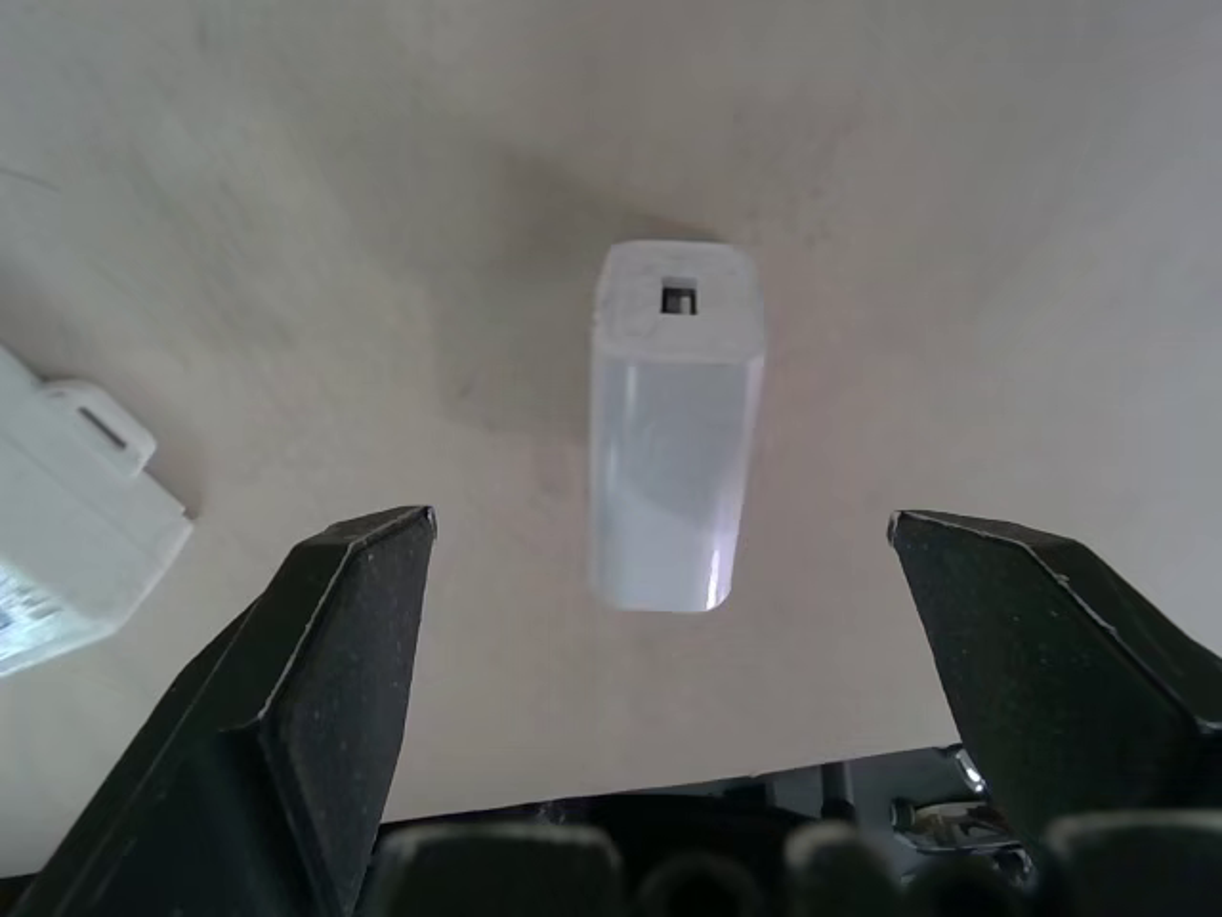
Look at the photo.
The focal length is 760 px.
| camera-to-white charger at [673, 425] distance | 9.7 cm |
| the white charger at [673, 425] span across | 2.2 cm |
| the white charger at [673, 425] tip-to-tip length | 5.7 cm |
